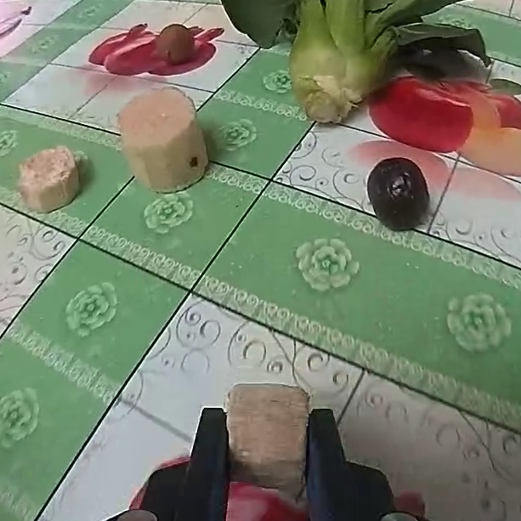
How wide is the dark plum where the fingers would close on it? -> Approximately 0.9 inches
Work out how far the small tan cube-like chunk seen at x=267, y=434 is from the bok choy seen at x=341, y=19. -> Approximately 7.4 inches
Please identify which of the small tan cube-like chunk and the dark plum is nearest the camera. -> The small tan cube-like chunk
